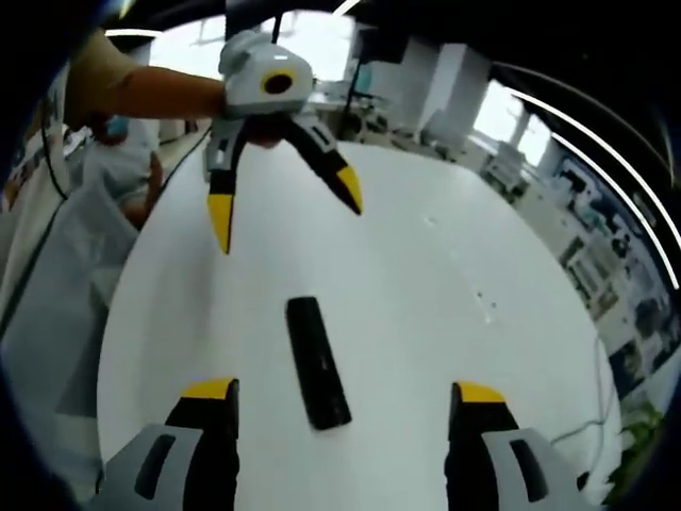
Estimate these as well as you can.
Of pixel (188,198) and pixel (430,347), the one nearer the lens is pixel (430,347).
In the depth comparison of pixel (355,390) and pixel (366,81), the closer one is pixel (355,390).
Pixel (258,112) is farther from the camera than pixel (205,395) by 8 centimetres.
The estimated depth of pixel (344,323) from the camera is 26 centimetres.
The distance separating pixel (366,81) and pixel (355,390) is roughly 199 centimetres.
